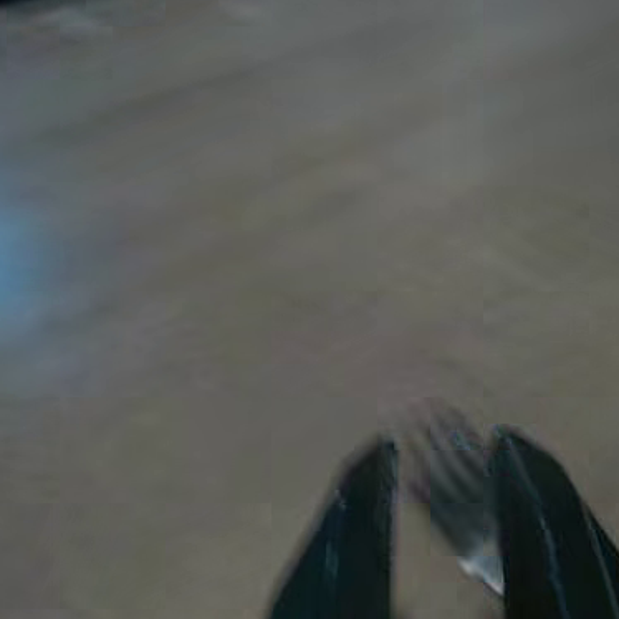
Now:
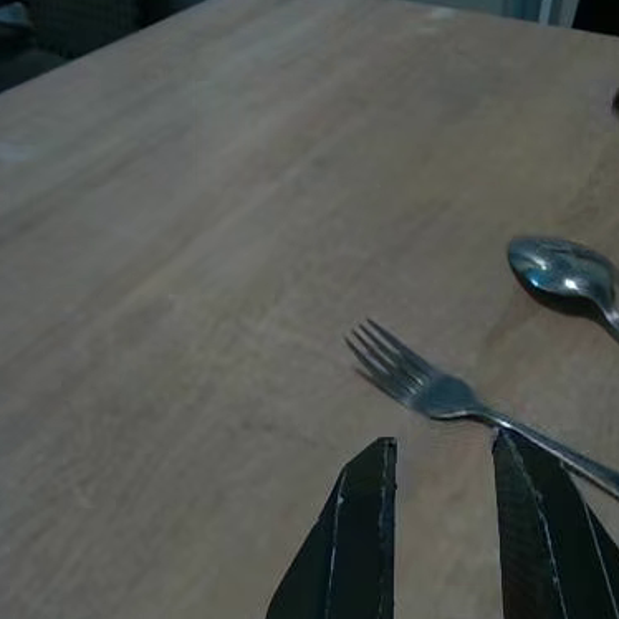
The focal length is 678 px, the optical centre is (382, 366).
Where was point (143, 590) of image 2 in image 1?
[238, 507]
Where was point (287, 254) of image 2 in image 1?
[519, 162]
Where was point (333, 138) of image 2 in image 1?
[605, 50]
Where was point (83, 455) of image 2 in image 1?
[219, 326]
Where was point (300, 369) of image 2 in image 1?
[504, 297]
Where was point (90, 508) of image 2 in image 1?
[208, 389]
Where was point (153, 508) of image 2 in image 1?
[279, 411]
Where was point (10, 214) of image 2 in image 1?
[225, 61]
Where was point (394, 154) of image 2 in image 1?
out of view
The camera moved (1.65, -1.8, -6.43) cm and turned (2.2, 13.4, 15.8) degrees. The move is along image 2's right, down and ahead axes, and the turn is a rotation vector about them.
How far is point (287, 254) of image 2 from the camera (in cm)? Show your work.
Same point in image 1: (519, 162)
Lens distortion: small
With the camera's turn undone = (519, 162) rotated by (-2.2, -13.4, -15.8) degrees = (304, 184)
Shift in y = 184 - 254 = -70 px
Pixels from centre = 184 - 366 = -182 px
Depth = (focal length * move down - pixels from centre * move ahead) / shift = (678 * (-1.8) - (-182) * (-6.43)) / (-70) = (-1220.4 - 1170.26) / (-70) = -2390.66 / (-70) = 34.2 cm
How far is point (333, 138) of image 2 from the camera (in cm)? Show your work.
Same point in image 1: (605, 50)
Lens distortion: small
With the camera's turn undone = (605, 50) rotated by (-2.2, -13.4, -15.8) degrees = (354, 66)
Shift in y = 66 - 138 = -72 px
Pixels from centre = 66 - 366 = -300 px
Depth = (focal length * move down - pixels from centre * move ahead) / shift = (678 * (-1.8) - (-300) * (-6.43)) / (-72) = (-1220.4 - 1929) / (-72) = -3149.4 / (-72) = 43.7 cm
